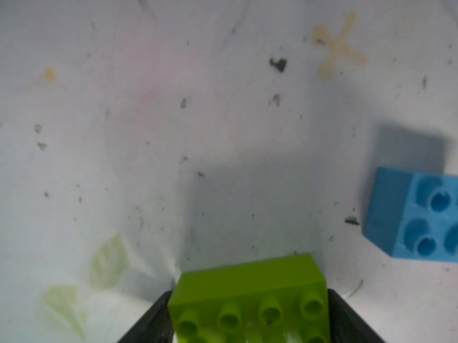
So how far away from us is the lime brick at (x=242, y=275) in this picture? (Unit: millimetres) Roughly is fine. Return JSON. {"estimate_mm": 84}
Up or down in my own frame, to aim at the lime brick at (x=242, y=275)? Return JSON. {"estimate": "up"}
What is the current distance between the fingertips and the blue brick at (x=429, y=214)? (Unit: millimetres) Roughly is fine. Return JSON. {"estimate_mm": 81}
